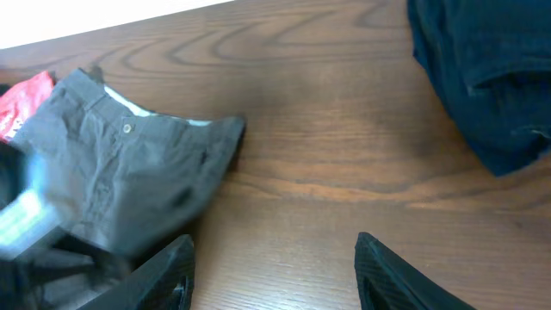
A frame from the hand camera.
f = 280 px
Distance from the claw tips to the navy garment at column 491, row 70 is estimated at 241 millimeters.
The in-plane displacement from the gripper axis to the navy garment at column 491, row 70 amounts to 175 millimeters to the right and 40 millimeters up.
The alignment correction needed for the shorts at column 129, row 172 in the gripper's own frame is 223 millimeters to the left and 133 millimeters down.
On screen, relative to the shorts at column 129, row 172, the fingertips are lower.
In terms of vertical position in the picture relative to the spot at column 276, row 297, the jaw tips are further up.
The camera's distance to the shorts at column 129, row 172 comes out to 428 millimeters.
